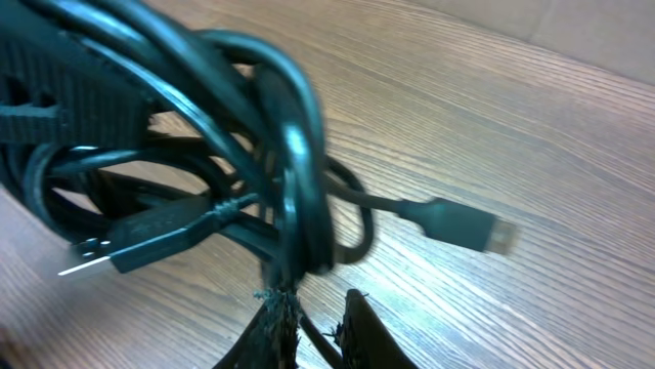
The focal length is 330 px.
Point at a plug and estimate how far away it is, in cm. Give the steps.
Pixel: (455, 223)
Endpoints: (451, 243), (461, 204)
Span in pixels = √((461 - 451)² + (243 - 204)²) = 40 px
True span ≈ 1.4 cm
Depth = focal length · true span / span in pixels = 330 · 1.4 / 40 = 11.5 cm
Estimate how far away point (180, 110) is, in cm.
6.3
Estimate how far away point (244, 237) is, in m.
0.098
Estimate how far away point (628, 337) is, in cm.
34.1
